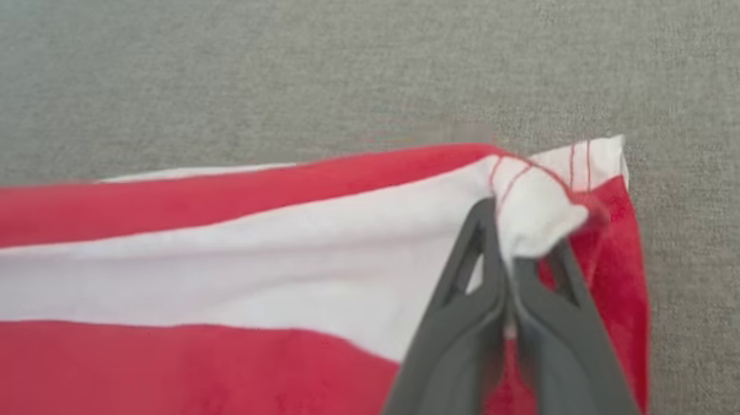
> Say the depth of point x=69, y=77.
Point x=69, y=77 lies at roughly 0.295 meters from the camera.
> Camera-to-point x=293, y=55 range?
Point x=293, y=55 lies at roughly 0.253 meters from the camera.
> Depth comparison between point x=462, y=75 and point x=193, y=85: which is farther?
Depth comparison of point x=462, y=75 and point x=193, y=85: the farther is point x=193, y=85.
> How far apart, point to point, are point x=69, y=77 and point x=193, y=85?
The actual distance between point x=69, y=77 and point x=193, y=85 is close to 0.066 meters.
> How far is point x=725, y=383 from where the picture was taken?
The camera is separated from point x=725, y=383 by 0.133 meters.
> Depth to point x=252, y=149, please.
Point x=252, y=149 is at a depth of 0.232 meters.
